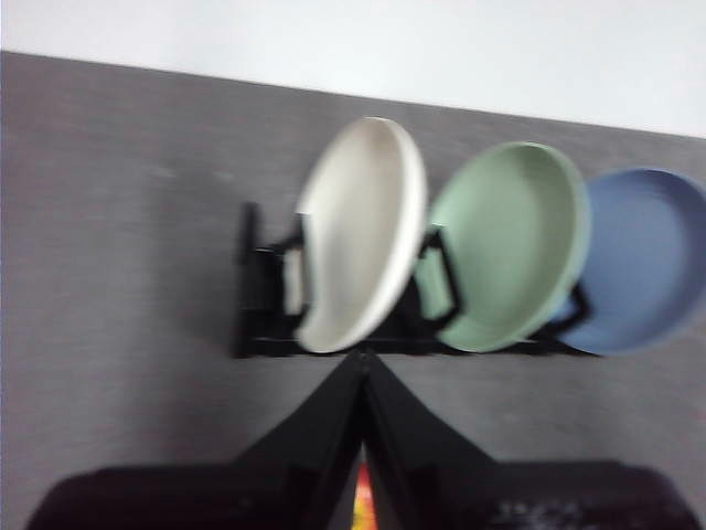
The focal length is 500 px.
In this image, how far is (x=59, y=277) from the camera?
445mm

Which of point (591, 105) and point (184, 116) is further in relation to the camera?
point (591, 105)

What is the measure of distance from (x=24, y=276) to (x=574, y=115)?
81.7 cm

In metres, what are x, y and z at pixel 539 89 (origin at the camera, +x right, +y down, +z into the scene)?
(0.282, -0.278, 0.795)

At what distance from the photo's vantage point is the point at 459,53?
717mm

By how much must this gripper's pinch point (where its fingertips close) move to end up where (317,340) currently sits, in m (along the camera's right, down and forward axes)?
(-0.038, 0.032, 0.291)

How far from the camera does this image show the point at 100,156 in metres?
0.54

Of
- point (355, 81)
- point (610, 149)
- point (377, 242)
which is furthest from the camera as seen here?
point (610, 149)

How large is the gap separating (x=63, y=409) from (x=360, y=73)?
1.825ft

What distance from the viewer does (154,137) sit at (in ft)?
1.91

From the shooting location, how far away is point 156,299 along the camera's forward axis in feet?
1.50

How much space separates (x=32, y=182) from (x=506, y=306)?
1.553ft

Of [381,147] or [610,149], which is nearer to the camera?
[381,147]

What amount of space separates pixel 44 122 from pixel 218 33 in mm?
232

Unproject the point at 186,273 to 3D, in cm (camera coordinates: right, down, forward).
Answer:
(-16.8, 0.7, 48.3)

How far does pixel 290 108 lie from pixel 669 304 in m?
0.51

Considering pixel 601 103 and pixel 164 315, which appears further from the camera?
pixel 601 103

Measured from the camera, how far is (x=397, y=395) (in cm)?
10.2

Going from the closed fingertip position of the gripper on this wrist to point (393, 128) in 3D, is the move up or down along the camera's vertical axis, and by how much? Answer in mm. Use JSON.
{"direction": "up", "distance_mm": 132}

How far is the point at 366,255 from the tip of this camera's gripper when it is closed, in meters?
0.29

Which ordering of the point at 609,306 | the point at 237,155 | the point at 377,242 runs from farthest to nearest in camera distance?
the point at 237,155 > the point at 609,306 > the point at 377,242

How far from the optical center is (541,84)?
30.97 inches

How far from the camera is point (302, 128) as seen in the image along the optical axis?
2.173 ft

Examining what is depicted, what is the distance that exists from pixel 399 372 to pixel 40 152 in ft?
1.42

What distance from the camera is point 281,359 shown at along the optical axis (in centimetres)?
45.6

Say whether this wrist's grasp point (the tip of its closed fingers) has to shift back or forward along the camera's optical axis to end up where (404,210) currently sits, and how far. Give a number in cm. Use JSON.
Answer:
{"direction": "forward", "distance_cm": 21.3}

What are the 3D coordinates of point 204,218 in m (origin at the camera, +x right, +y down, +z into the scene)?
(-0.165, -0.050, 0.529)
